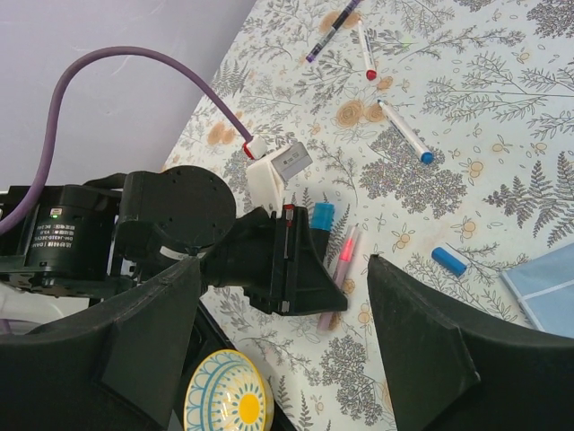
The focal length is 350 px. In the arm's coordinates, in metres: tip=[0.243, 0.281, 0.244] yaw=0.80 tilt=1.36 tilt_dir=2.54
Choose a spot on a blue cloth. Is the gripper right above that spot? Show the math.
Blue cloth: pixel (541, 283)
Spot straight below the gripper: (445, 325)
Gap right in the image ~ 0.079 m
Gap up in the image ~ 0.024 m
Image right, in the arm's axes = (cos(yaw), sin(yaw)) = (cos(0.80), sin(0.80)) = (0.697, 0.717)
Image up, in the arm's axes = (-sin(yaw), cos(yaw)) = (-0.717, 0.697)
Move = gap right * image right + gap up * image up = 0.079 * (0.697, 0.717) + 0.024 * (-0.717, 0.697) = (0.038, 0.073) m
New position = tip + move = (0.243, 0.281) + (0.038, 0.073) = (0.281, 0.354) m
Distance to move = sqrt(0.038**2 + 0.073**2) = 0.082 m
Lined up (within 0.02 m)? 0.082 >= 0.02, so no
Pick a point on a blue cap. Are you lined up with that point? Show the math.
Blue cap: pixel (324, 211)
Spot straight below the gripper: (445, 325)
Gap right in the image ~ -0.108 m
Gap up in the image ~ 0.137 m
Image right, in the arm's axes = (cos(yaw), sin(yaw)) = (cos(0.80), sin(0.80)) = (0.697, 0.717)
Image up, in the arm's axes = (-sin(yaw), cos(yaw)) = (-0.717, 0.697)
Move = gap right * image right + gap up * image up = -0.108 * (0.697, 0.717) + 0.137 * (-0.717, 0.697) = (-0.174, 0.018) m
New position = tip + move = (0.243, 0.281) + (-0.174, 0.018) = (0.069, 0.299) m
Distance to move = sqrt((-0.174)**2 + 0.018**2) = 0.175 m
Lined up (within 0.02 m)? 0.175 >= 0.02, so no
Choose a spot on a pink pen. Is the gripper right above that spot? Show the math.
Pink pen: pixel (345, 256)
Spot straight below the gripper: (445, 325)
Gap right in the image ~ -0.088 m
Gap up in the image ~ 0.080 m
Image right, in the arm's axes = (cos(yaw), sin(yaw)) = (cos(0.80), sin(0.80)) = (0.697, 0.717)
Image up, in the arm's axes = (-sin(yaw), cos(yaw)) = (-0.717, 0.697)
Move = gap right * image right + gap up * image up = -0.088 * (0.697, 0.717) + 0.080 * (-0.717, 0.697) = (-0.119, -0.007) m
New position = tip + move = (0.243, 0.281) + (-0.119, -0.007) = (0.124, 0.274) m
Distance to move = sqrt((-0.119)**2 + (-0.007)**2) = 0.119 m
Lined up (within 0.02 m)? 0.119 >= 0.02, so no
